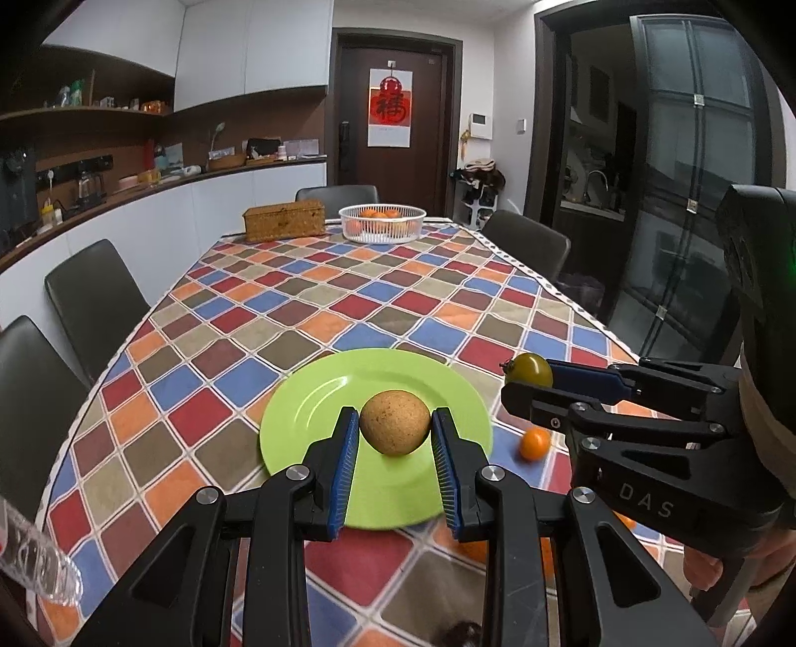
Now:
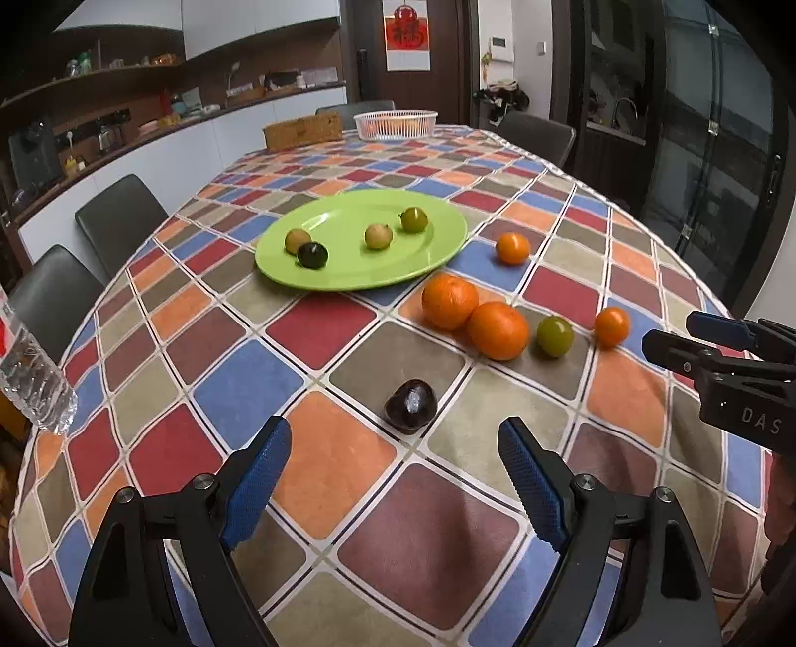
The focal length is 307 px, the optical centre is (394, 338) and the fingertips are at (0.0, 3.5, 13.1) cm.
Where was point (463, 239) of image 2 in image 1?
[488, 444]
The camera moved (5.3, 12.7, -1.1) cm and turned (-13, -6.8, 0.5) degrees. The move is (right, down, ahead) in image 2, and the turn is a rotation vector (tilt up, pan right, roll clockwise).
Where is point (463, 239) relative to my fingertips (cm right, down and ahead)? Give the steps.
In image 1: (488, 444)
Lens distortion: too large to triangulate
Depth ≈ 26.9 cm
Right of the camera ≈ 6.4 cm
Down from the camera ≈ -9.1 cm
Offset = (right, down, depth) − fingertips = (6.4, -9.1, 26.9) − (0.0, 3.5, 13.1) = (6.4, -12.6, 13.8) cm
If I closed now, would that point be between the fingertips? no
